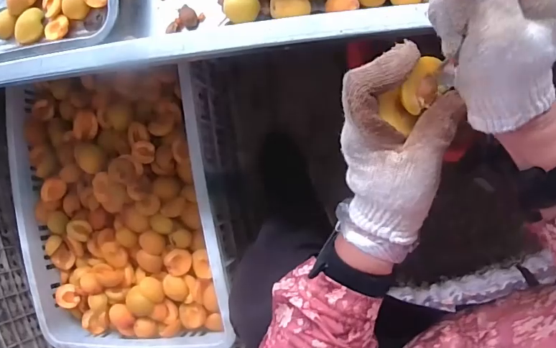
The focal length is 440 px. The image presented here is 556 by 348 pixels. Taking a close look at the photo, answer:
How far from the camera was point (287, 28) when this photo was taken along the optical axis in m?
0.402

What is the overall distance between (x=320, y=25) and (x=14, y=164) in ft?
1.837

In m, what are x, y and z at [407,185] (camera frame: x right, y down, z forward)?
(0.086, 0.010, 0.287)

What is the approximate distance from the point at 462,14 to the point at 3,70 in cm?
49.6

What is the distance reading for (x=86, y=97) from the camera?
0.671 metres

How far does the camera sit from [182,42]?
413 mm

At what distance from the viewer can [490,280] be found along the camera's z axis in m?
0.606

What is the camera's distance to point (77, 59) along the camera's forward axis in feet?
1.408

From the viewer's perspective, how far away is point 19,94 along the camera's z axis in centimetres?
67.5

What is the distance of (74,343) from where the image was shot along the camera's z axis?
24.60 inches

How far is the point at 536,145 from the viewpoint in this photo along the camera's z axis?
24.2cm

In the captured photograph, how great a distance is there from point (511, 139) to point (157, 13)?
0.411 m

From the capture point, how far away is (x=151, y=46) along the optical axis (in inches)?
16.29

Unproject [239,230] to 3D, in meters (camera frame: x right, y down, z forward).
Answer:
(-0.064, 0.095, 0.735)

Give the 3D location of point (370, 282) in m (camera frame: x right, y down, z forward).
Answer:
(0.070, 0.086, 0.332)

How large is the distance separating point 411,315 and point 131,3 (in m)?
0.512
